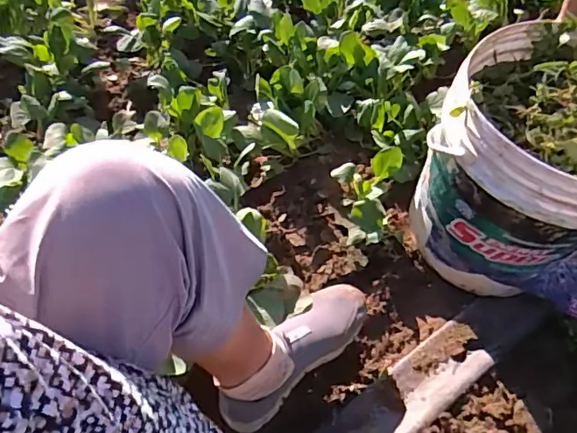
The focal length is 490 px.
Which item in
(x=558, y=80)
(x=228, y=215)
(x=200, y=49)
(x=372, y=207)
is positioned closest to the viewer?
(x=228, y=215)

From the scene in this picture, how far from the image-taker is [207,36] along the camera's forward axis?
111.9 centimetres

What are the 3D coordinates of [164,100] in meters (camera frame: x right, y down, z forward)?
(-0.238, -0.224, 0.926)

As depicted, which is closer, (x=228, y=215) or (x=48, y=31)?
(x=228, y=215)

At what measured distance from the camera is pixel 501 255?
721 mm

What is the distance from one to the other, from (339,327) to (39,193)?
18.66 inches

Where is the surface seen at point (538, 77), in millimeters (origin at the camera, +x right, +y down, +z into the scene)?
(343, -191, 657)

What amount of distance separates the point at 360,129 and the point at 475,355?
18.69 inches

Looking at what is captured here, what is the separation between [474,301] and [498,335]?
62mm

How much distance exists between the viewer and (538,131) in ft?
2.078

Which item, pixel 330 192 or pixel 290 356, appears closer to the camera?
pixel 290 356

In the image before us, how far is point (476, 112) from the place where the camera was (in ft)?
1.925

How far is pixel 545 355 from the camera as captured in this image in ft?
2.648

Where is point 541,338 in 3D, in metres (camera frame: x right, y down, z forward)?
(0.412, 0.196, 0.816)

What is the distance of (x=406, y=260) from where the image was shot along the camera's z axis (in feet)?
2.867

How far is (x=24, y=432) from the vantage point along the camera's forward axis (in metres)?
0.248

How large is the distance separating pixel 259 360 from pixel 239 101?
2.060 feet

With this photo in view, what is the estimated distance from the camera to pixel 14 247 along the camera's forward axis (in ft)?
1.148

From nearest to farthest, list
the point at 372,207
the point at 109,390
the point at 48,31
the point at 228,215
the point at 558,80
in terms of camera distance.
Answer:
the point at 109,390, the point at 228,215, the point at 558,80, the point at 372,207, the point at 48,31

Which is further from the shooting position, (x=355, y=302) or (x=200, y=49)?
(x=200, y=49)

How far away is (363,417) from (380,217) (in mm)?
316

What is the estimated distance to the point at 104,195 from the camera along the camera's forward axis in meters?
0.350

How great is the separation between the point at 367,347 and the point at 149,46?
2.603 feet
